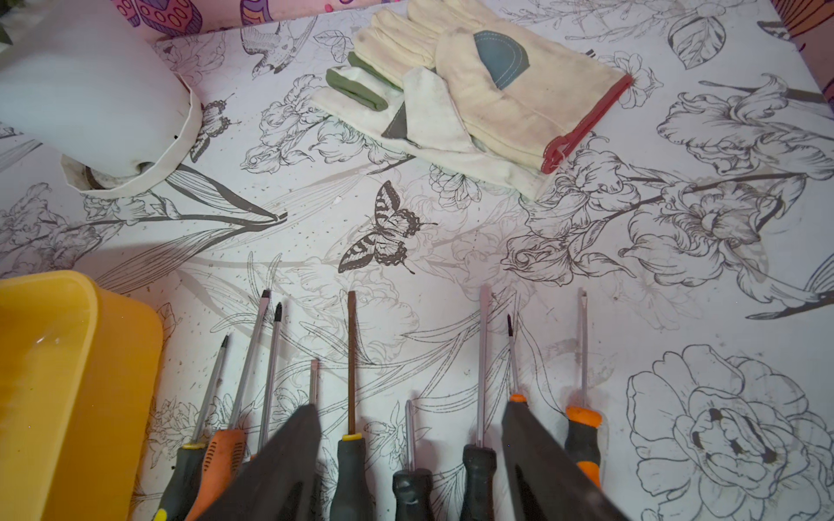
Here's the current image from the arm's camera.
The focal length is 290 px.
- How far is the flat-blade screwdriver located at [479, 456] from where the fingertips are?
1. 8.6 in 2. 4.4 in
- 2
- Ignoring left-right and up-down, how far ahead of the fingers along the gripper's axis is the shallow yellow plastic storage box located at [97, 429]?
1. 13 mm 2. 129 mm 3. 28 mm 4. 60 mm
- 4
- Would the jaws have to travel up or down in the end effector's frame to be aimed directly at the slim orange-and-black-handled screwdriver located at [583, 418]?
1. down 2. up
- 1
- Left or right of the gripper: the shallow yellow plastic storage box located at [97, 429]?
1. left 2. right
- 1
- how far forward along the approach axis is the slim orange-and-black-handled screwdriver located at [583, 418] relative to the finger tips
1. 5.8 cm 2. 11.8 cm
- 1
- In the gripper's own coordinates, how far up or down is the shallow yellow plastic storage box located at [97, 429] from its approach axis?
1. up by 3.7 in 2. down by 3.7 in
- 2
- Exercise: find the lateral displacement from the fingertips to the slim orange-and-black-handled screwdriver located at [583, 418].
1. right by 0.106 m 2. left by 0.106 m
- 1
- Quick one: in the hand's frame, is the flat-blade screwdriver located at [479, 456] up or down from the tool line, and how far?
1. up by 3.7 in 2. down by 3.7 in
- 2
